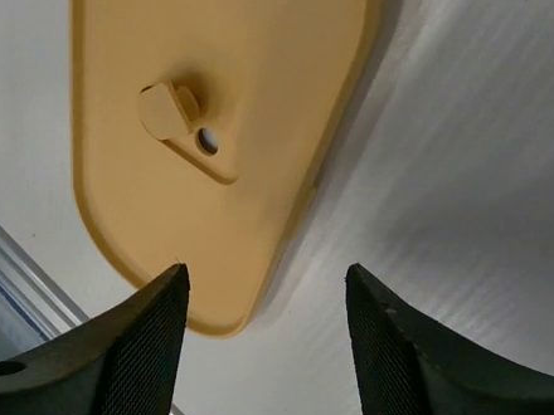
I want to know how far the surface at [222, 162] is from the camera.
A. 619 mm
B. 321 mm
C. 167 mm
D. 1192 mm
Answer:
C
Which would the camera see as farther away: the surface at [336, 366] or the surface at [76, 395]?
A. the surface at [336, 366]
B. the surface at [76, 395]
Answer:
A
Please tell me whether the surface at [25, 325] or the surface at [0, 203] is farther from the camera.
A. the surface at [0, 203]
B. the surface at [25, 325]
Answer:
B
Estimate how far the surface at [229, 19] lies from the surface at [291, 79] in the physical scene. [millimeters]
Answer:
26 mm
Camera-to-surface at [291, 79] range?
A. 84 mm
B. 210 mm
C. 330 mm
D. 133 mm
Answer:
D
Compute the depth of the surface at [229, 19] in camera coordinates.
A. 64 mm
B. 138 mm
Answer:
B
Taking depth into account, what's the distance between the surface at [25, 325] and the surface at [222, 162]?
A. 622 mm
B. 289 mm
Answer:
B
